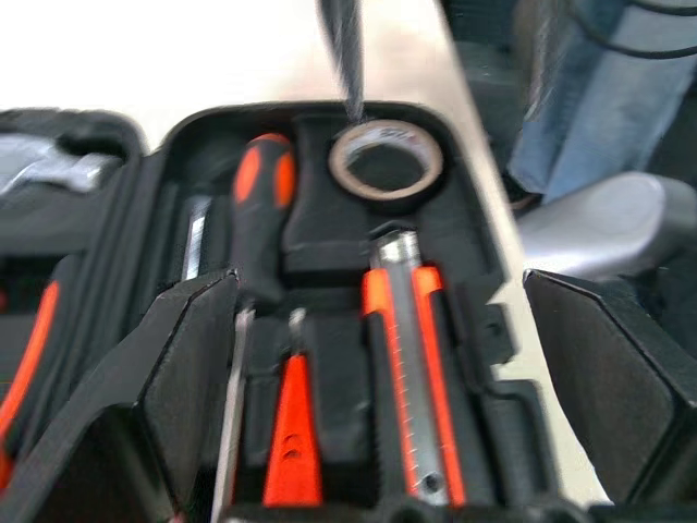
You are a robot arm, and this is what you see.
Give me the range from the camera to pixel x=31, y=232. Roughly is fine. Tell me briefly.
About 7 inches from the camera.
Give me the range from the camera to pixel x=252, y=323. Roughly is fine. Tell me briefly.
About 6 inches from the camera.
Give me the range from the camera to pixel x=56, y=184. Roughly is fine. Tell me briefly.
About 8 inches from the camera.
